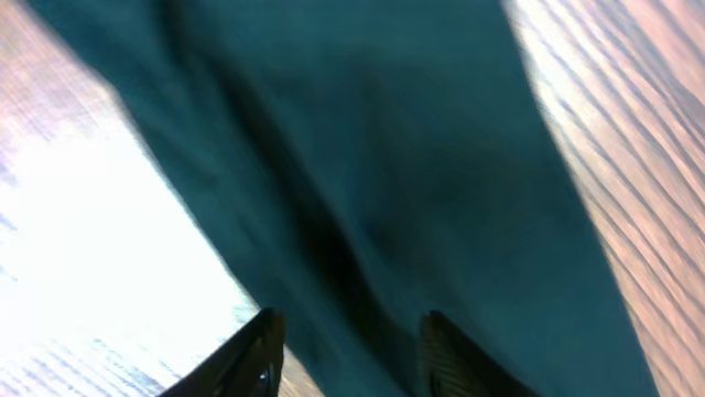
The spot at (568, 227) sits 16 cm from the camera.
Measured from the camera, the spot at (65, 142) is 16 cm away.
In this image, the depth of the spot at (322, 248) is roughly 17 cm.
